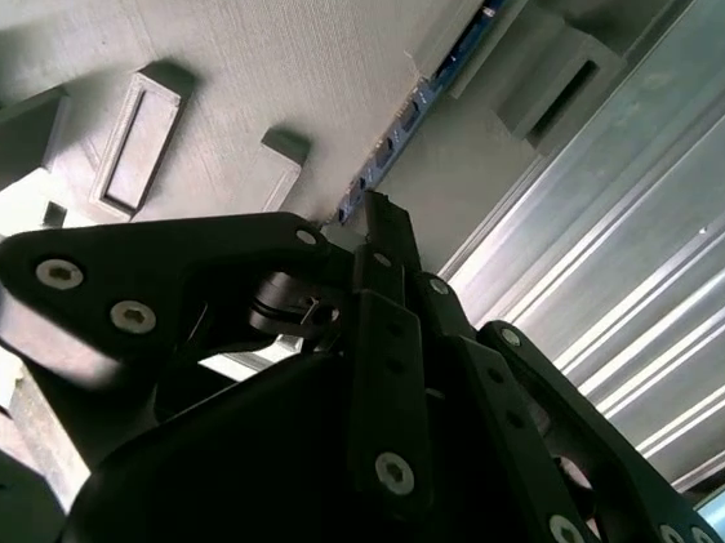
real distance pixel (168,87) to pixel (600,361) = 226 millimeters
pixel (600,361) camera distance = 252 millimeters
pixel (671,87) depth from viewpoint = 182 millimeters
